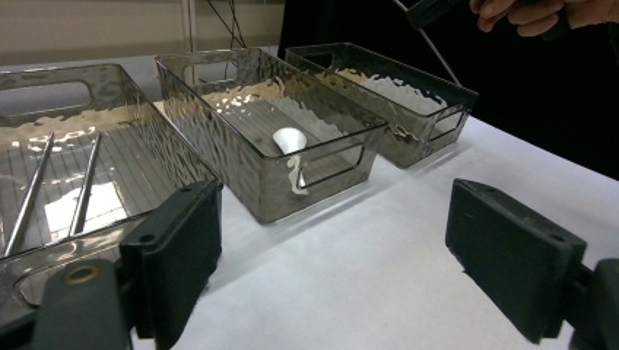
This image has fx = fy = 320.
Distance of the point at 180,99 relative to the white spoon at 288,139? Give it in centimeters. Answer in a sentence.

Measured in 3D, the distance from the white spoon at 288,139 to the point at 180,99 is 13 cm.

The point at 571,213: more than 64 cm from the lens or not?

no

The white spoon at 288,139 nearer to the lens than the point at 203,29?

yes

distance camera the point at 180,99
Give it in centimeters. Answer in a sentence.

The camera is separated from the point at 180,99 by 36 cm.

If I'm looking through this camera, how far away is the point at 333,273? Give it in centimeters. Answer in a sentence.

From the viewpoint of this photo, the point at 333,273 is 26 cm away.

Calculate the distance from the point at 254,133 to the point at 69,28. Give it in centimeters. Answer in a sentence.

The direct distance between the point at 254,133 and the point at 69,28 works out to 105 cm.

